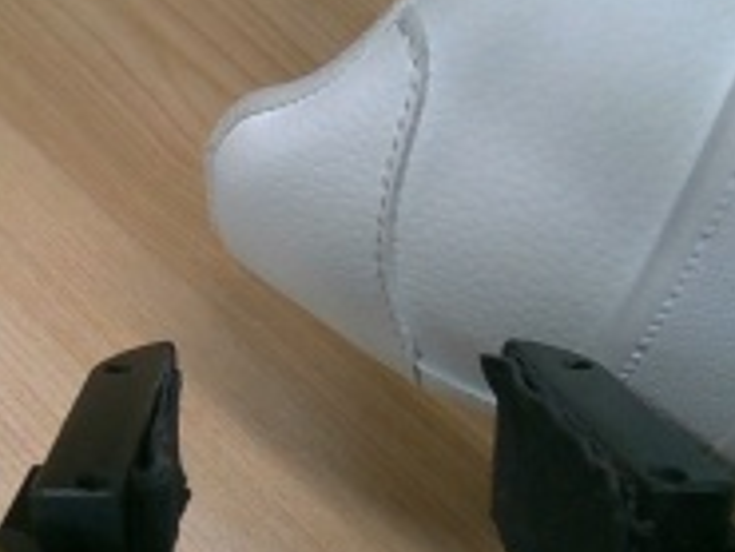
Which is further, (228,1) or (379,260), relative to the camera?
(228,1)

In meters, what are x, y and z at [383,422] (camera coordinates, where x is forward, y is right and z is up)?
(0.177, 0.003, -0.030)

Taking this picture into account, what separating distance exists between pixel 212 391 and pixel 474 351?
0.245 ft

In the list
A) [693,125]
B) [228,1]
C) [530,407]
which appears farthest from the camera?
[228,1]

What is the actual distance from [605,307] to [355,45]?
1.88 inches

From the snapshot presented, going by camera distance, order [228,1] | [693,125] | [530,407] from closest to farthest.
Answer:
[530,407], [693,125], [228,1]

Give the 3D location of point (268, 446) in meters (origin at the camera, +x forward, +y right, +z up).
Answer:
(0.176, -0.021, -0.035)

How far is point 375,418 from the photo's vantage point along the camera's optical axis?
177 millimetres

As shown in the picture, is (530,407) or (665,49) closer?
(530,407)

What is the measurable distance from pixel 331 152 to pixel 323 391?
0.072 m

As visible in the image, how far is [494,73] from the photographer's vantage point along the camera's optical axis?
113 millimetres

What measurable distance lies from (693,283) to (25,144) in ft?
0.488

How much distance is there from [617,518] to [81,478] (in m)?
0.045

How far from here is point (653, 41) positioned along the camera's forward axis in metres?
0.110

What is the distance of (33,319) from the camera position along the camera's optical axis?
0.183 m

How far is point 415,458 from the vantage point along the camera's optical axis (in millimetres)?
175

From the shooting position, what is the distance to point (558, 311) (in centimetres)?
11.5

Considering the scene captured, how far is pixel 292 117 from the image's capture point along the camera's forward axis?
122 mm

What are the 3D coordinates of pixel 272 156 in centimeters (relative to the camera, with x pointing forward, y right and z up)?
(12.4, -1.4, 1.7)

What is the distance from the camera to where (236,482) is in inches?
6.86

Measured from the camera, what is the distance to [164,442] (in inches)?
3.46

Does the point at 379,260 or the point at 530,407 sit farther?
the point at 379,260

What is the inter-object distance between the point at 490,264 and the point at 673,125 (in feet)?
0.088
